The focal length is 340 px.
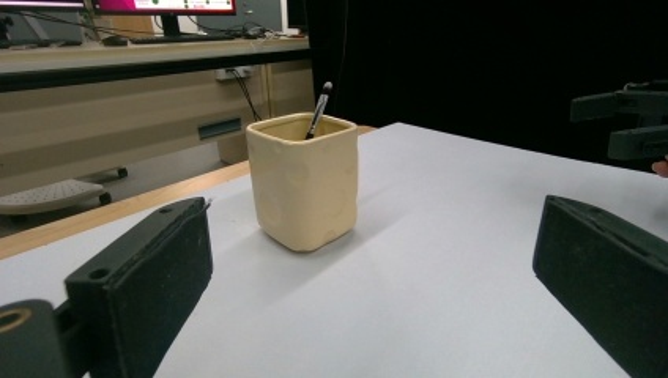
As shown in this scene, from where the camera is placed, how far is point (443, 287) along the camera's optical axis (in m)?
0.275

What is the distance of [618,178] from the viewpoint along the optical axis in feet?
1.486

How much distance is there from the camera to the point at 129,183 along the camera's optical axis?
1945 mm

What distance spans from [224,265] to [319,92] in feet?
4.425

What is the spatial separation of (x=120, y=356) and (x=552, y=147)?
1.190m

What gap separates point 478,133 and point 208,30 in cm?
142.6

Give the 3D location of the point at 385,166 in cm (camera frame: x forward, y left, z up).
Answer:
(51.1, -7.5, 3.4)

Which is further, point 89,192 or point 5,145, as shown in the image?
point 89,192

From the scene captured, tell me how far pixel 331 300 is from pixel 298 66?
5.371 ft

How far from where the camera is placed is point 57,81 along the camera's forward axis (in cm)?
86.8

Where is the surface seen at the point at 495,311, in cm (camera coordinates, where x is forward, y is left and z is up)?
(25.2, -11.9, -9.0)

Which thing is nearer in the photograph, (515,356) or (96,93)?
(515,356)

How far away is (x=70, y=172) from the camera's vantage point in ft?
4.019

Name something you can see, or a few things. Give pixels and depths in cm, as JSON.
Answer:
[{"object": "pen", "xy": [320, 111], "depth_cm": 33.9}, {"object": "cup", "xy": [304, 180], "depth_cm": 27.7}]

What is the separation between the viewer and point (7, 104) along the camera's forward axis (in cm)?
104.9

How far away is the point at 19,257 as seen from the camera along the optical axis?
318mm

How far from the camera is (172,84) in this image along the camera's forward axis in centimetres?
136.5

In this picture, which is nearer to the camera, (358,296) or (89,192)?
(358,296)
